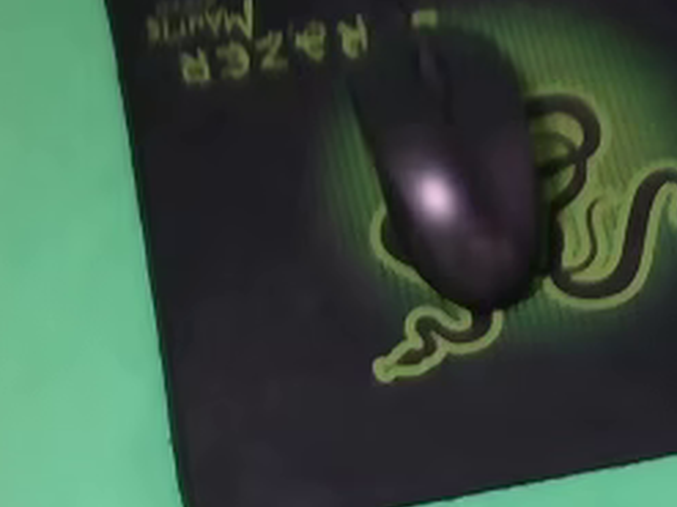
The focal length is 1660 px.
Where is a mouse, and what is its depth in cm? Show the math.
Location: (437, 91)
Edge pixels: (421, 30), (491, 309)
Apparent span = √((491 − 421)² + (309 − 30)²) = 288 px
True span ≈ 10.9 cm
Depth = focal length × true span ÷ apparent span = 1660 × 10.9 ÷ 288 = 62.8 cm
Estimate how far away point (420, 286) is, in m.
0.60
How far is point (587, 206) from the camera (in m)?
0.61
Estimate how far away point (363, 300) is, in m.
0.59
